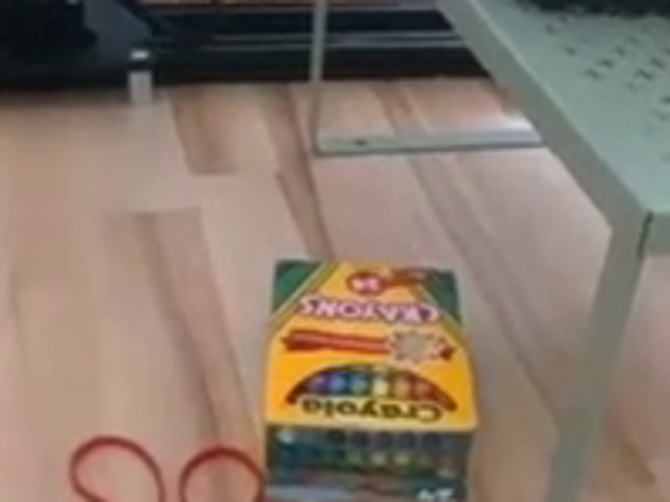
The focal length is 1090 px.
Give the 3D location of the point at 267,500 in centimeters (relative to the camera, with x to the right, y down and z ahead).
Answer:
(-2.3, 8.5, 36.8)

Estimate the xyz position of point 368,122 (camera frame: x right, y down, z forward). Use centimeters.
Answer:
(1.9, -6.8, 61.0)

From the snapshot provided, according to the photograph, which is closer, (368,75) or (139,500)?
(139,500)

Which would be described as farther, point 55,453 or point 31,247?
point 31,247

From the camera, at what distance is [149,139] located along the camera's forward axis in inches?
22.75

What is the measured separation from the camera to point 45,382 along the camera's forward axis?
412 mm

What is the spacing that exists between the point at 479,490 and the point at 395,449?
3.7 centimetres

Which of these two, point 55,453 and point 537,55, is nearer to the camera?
point 537,55

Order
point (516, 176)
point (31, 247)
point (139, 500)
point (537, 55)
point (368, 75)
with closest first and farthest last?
point (537, 55) < point (139, 500) < point (31, 247) < point (516, 176) < point (368, 75)

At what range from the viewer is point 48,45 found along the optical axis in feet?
1.980

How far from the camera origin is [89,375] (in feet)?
1.369

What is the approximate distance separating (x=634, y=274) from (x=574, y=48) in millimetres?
90

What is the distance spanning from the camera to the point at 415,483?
371 millimetres

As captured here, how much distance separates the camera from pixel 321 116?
2.010 ft

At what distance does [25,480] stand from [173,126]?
0.866 feet

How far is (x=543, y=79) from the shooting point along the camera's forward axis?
30.1cm

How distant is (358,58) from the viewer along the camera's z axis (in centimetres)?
65.5

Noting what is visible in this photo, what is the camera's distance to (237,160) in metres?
0.565

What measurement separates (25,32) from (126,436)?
0.955 feet

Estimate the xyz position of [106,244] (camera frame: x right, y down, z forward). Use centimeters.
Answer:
(-10.1, -0.2, 49.4)

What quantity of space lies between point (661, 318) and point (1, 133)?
13.27 inches

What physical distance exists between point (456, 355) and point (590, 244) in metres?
0.154

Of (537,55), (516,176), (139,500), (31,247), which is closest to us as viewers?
(537,55)
